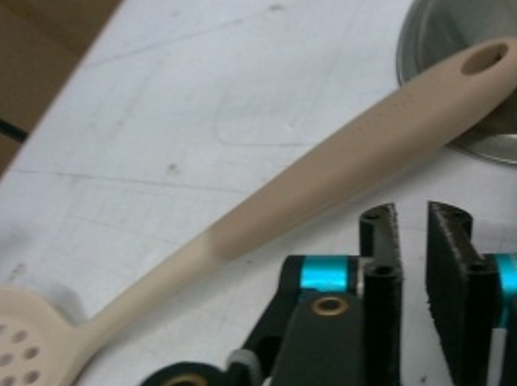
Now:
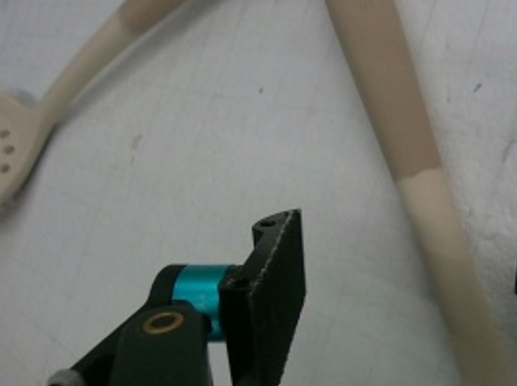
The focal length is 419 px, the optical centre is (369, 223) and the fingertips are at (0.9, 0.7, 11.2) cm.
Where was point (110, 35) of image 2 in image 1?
[191, 261]
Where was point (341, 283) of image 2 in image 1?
out of view
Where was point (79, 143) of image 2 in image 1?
[122, 385]
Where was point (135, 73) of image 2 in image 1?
[213, 300]
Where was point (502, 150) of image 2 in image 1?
out of view
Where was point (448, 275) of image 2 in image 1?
out of view
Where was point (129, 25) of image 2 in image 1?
[218, 253]
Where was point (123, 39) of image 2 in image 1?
[208, 267]
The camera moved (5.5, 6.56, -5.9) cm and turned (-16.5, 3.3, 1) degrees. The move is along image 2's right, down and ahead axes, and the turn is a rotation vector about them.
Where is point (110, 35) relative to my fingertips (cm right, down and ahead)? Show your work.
Same point in image 1: (191, 261)
Lens distortion: small
Without the rotation = (191, 261) rotated by (16.5, -3.3, -1) degrees = (158, 142)
Parallax in y = 142 - 35 = 107 px
Pixels from centre = 142 - 223 = -81 px
Depth = (focal length * move down - pixels from centre * move ahead) / parallax = (419 * 6.56 - (-81) * (-5.9)) / 107 = (2748.64 - 477.9) / 107 = 2270.74 / 107 = 21.2 cm
Right of the camera = (x - centre x) * depth / focal length = (110 - 369) * 21.2 / 419 = -13.1 cm
Down from the camera = (y - centre y) * depth / focal length = (35 - 223) * 21.2 / 419 = -9.5 cm
Offset = (right, down, depth) - fingertips = (-13.1, -9.5, 21.2) - (0.9, 0.7, 11.2) = (-14.0, -10.2, 10.0) cm
Between the fingers? no
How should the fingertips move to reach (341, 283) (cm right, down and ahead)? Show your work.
Same point in image 1: out of view, so can't triangulate
Depth by eye ≈ 14.4 cm
Right of the camera = (x - centre x) * depth / focal length = (341 - 369) * 14.4 / 419 = -1.0 cm
Down from the camera = (y - centre y) * depth / focal length = (283 - 223) * 14.4 / 419 = 2.1 cm
Offset = (right, down, depth) - fingertips = (-1.0, 2.1, 14.4) - (0.9, 0.7, 11.2) = (-1.9, 1.4, 3.2) cm
Between the fingers? no
